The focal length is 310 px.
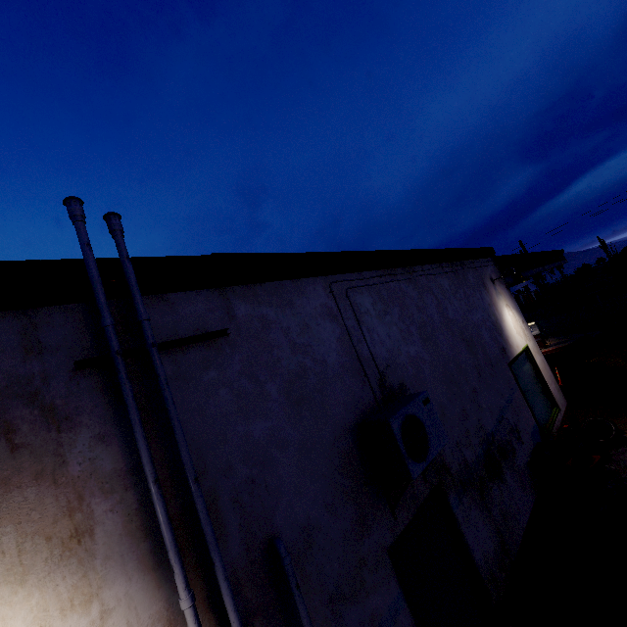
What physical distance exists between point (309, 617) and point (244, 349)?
1829 millimetres

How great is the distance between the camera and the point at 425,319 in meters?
4.70

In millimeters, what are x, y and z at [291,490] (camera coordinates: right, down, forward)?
(-167, 1343, 2381)

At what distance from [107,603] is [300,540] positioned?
1.20m

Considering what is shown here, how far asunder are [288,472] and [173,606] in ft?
3.22

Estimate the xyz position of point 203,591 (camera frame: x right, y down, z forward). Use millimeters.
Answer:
(-639, 1609, 1816)

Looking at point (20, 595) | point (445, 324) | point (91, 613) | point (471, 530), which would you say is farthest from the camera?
point (445, 324)

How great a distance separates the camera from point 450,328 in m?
5.11

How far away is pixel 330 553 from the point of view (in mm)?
2395

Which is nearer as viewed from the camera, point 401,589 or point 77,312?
point 77,312

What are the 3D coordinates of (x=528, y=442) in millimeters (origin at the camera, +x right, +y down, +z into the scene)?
(3716, 2226, 5418)

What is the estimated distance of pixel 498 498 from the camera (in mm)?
4160

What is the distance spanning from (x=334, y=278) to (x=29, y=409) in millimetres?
2819

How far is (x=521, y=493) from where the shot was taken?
4609 millimetres

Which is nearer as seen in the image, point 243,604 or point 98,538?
point 98,538

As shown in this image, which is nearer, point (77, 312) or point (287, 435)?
point (77, 312)

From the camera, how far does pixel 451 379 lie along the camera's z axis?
452 centimetres

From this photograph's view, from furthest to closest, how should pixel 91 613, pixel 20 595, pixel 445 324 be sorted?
pixel 445 324 > pixel 91 613 > pixel 20 595

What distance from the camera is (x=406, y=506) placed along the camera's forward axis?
306cm

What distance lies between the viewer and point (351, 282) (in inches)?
152

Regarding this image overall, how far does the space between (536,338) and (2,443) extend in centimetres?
2063

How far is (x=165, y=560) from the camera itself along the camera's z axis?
176 cm

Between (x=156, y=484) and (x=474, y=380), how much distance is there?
4.72m
